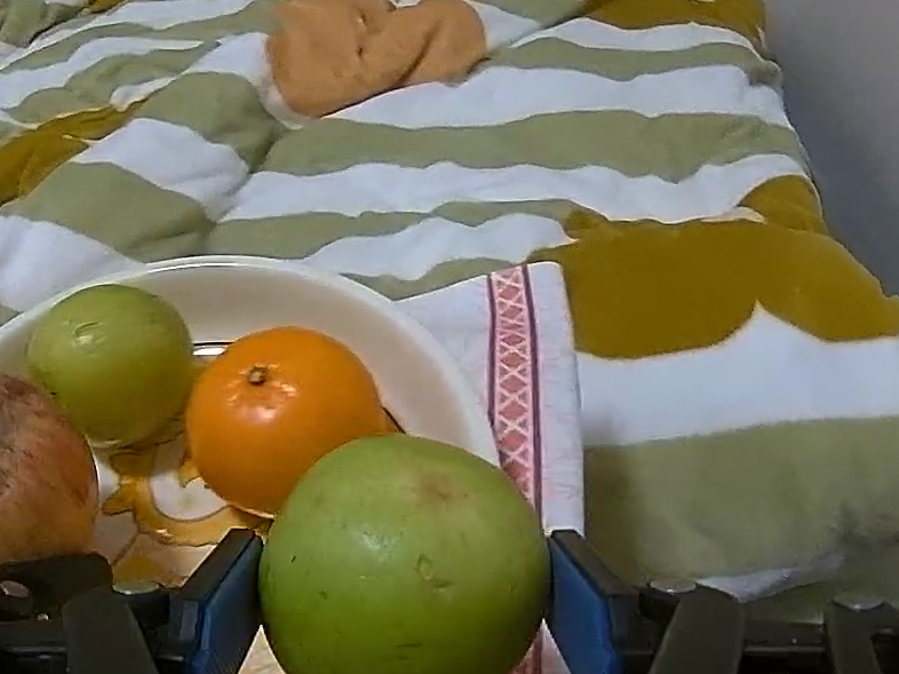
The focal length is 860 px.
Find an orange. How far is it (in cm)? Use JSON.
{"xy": [286, 397], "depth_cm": 23.6}
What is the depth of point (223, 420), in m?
0.24
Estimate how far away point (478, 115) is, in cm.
74.7
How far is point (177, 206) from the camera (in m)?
0.66
